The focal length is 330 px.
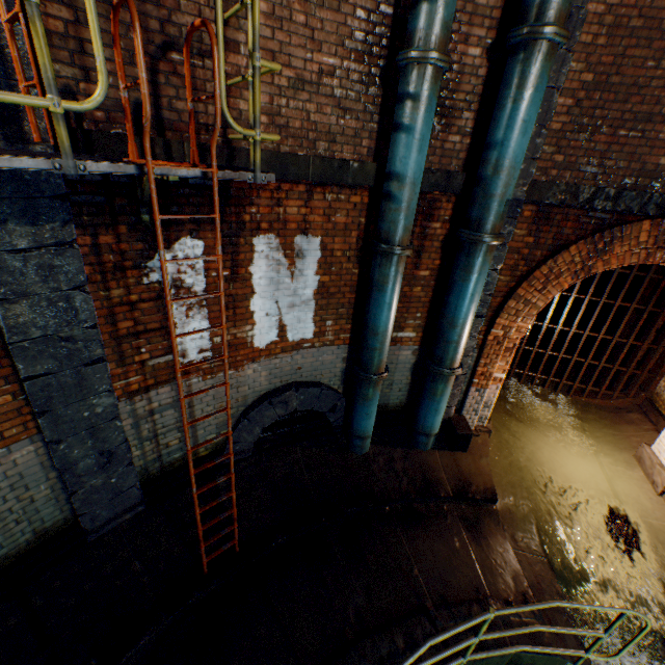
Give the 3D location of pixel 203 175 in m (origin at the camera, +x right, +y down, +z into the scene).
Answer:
(-0.98, -1.19, 2.51)

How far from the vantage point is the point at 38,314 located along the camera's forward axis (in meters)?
2.90

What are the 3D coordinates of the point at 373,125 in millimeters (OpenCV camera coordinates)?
(509, -2569, 4121)

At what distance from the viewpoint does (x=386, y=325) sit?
4.86 meters

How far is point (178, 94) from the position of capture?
3127 millimetres

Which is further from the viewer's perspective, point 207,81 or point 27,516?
point 27,516

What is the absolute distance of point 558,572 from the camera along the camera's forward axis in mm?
5004

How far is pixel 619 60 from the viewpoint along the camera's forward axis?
162 inches

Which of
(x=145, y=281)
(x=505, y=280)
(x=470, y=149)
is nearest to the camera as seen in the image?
(x=145, y=281)

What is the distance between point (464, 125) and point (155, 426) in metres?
5.70

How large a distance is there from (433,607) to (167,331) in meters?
4.79

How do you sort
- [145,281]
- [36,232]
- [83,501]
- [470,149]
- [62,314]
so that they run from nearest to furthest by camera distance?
1. [36,232]
2. [62,314]
3. [145,281]
4. [83,501]
5. [470,149]

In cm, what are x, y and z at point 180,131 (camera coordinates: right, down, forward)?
(-149, -197, 326)

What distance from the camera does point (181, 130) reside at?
3.26 metres

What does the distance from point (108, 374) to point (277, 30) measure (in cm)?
394

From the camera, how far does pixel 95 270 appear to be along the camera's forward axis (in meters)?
3.25

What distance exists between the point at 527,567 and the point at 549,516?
1.37 m

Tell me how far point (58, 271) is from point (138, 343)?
115 cm

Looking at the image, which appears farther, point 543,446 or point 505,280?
point 543,446

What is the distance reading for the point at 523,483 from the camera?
6.19m

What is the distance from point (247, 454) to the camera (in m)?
5.46

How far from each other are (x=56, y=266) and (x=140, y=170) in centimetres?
135

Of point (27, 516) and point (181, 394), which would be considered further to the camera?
point (27, 516)
